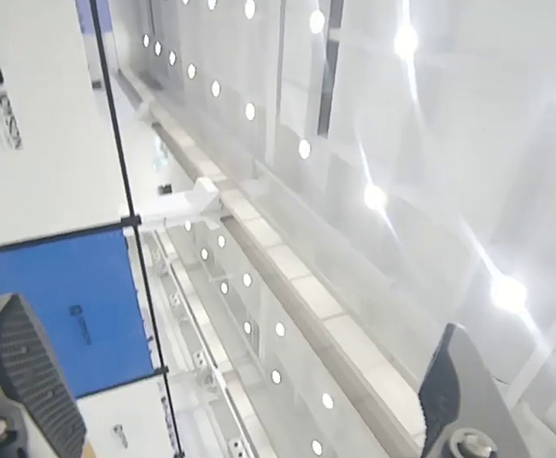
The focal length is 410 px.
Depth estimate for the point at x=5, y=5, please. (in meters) Around 1.847 m
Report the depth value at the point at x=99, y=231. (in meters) Around 2.476 m
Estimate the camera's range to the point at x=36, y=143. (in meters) Around 2.115 m
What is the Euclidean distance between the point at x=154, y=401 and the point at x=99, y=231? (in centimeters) Around 164.8 cm
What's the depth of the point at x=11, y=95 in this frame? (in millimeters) Around 1985 mm
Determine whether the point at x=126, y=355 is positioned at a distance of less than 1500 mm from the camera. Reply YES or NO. NO
